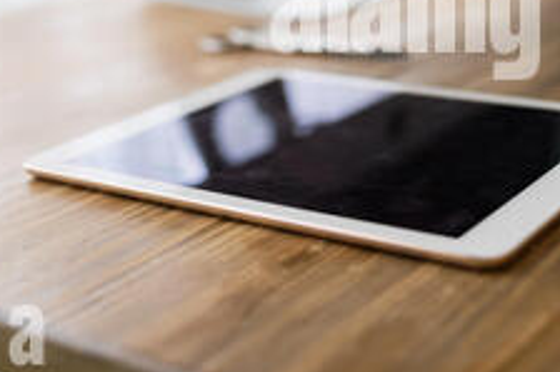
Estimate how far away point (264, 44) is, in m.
0.759
